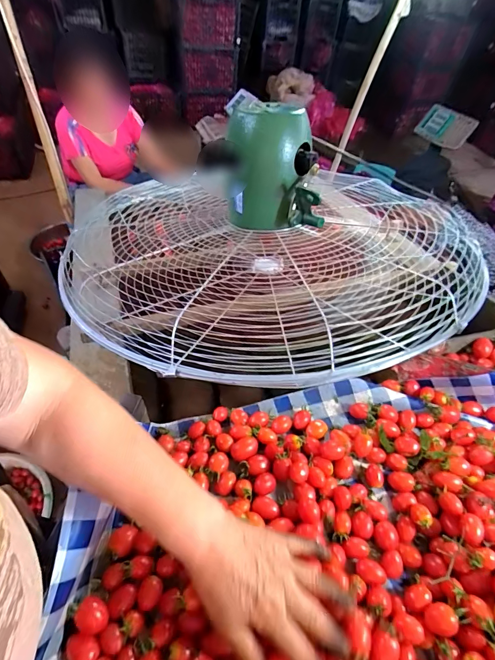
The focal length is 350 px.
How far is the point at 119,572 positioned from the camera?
1.157ft

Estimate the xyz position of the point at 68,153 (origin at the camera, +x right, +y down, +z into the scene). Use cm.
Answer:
(-84.1, -82.0, 170.3)

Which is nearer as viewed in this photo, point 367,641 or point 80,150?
point 367,641

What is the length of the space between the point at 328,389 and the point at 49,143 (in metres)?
1.217

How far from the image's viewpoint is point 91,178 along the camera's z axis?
172.6 centimetres

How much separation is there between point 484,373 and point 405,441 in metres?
0.150

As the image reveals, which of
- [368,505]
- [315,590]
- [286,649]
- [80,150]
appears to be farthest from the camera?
[80,150]

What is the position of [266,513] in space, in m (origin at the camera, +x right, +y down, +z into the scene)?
(0.023, 0.220, 0.410)

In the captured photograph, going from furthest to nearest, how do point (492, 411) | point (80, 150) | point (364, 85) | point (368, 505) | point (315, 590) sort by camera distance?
1. point (80, 150)
2. point (364, 85)
3. point (492, 411)
4. point (368, 505)
5. point (315, 590)

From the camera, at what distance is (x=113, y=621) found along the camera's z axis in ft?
1.083

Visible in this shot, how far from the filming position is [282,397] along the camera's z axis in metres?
0.545

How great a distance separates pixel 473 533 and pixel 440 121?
207.7 cm

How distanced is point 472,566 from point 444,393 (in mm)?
249

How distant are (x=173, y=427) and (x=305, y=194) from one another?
16.25 inches

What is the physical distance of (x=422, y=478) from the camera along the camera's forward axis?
1.452 feet

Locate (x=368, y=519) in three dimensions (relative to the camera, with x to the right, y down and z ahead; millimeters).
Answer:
(144, 227, 410)

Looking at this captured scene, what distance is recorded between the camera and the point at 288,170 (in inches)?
23.22

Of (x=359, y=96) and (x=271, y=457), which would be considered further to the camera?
(x=359, y=96)

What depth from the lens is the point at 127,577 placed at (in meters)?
0.351

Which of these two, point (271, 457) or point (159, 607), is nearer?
point (159, 607)

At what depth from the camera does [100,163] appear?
6.054ft

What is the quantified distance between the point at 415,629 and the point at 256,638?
16.0cm

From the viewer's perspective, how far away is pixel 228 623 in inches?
11.53
